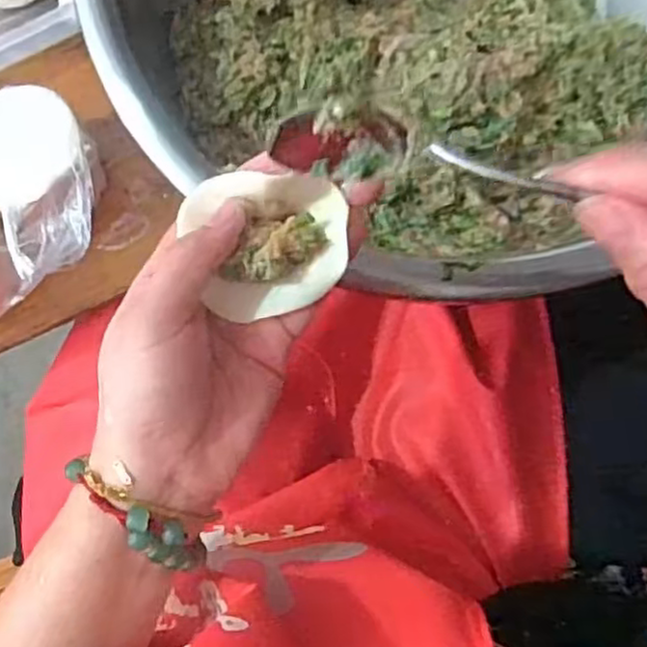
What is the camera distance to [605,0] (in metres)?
0.53

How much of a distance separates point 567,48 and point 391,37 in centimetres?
10.8

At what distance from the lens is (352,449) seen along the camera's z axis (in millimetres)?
536

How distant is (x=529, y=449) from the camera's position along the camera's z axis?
48.3 cm

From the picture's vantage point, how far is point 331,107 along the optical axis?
22.8 cm

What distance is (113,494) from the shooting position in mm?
268

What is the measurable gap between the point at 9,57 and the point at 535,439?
43.6 cm

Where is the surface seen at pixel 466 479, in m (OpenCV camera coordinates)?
(0.086, 0.103, 0.483)

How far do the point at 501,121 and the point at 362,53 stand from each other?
0.09m

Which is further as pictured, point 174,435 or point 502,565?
point 502,565

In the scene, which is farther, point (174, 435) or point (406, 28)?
point (406, 28)

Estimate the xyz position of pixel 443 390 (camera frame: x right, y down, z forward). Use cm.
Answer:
(7.5, 4.8, 50.8)

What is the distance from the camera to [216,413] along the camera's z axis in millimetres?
279

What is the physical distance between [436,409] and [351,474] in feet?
0.26

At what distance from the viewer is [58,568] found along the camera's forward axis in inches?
10.90

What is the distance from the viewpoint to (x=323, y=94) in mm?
417

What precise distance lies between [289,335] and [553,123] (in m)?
0.26

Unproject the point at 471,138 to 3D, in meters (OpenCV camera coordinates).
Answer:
(0.077, -0.101, 0.440)

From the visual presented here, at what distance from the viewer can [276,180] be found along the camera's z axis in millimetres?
288

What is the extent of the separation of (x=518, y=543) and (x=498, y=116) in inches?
9.92
